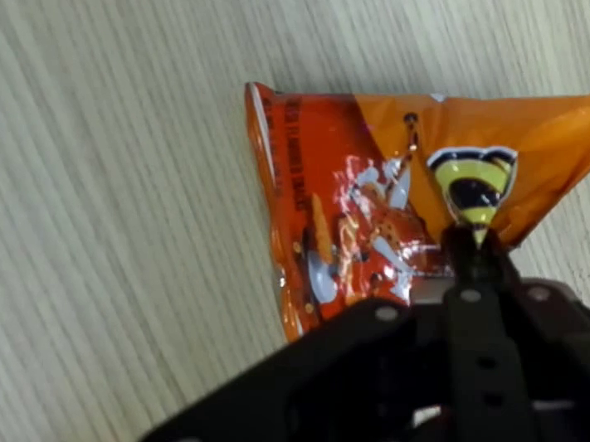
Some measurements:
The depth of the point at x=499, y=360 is 96 millimetres.
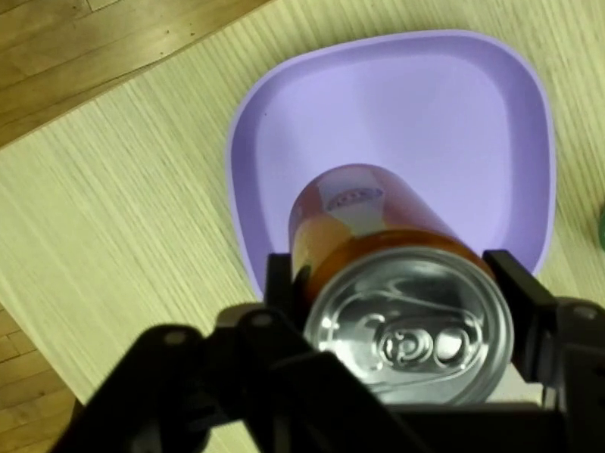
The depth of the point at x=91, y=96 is 1041 millimetres.
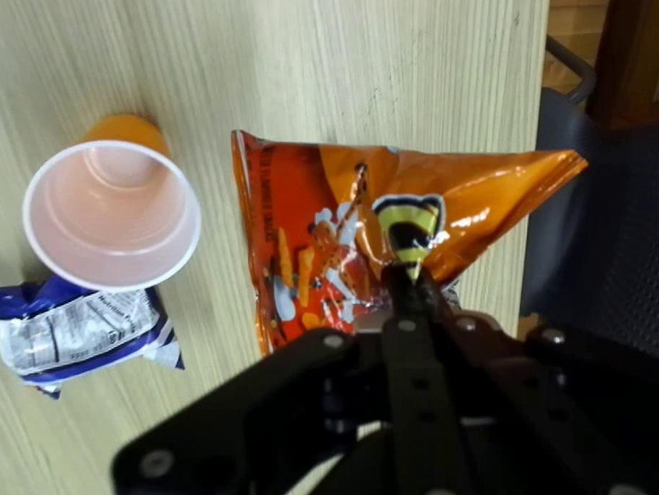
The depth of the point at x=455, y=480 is 74 millimetres.
